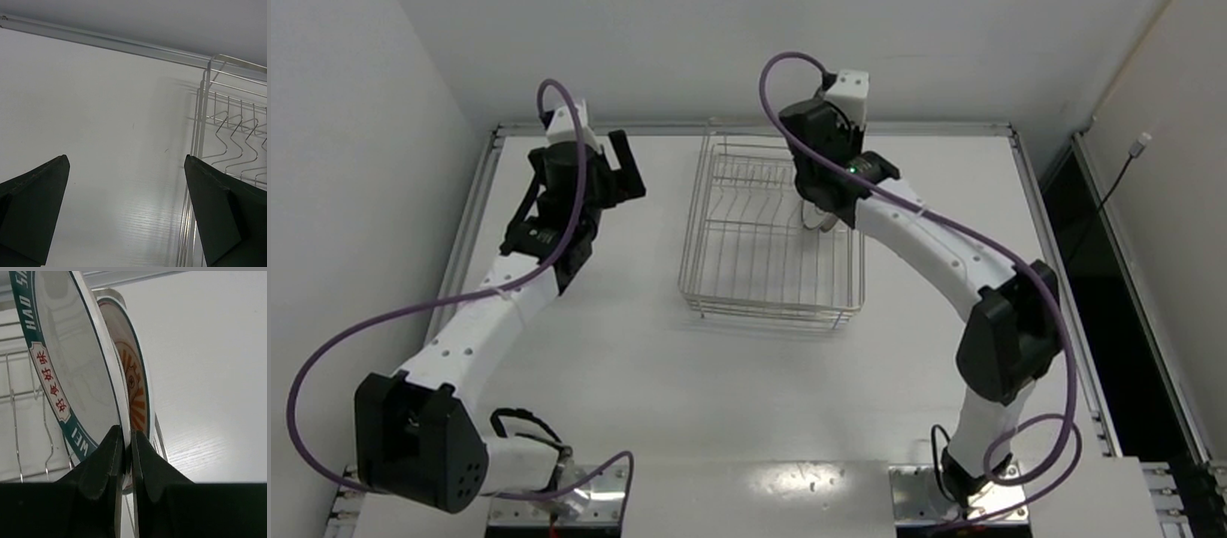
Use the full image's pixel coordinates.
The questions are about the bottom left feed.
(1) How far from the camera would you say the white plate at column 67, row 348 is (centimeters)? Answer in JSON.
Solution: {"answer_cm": 19.9}
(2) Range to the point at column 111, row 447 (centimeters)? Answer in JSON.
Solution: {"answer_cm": 11.3}
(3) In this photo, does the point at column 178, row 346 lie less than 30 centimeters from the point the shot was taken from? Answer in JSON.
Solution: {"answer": false}
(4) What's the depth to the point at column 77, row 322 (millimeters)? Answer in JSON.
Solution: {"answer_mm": 171}
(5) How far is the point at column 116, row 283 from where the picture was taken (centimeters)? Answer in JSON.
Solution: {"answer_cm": 47.8}
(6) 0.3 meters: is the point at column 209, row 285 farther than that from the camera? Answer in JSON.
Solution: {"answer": true}
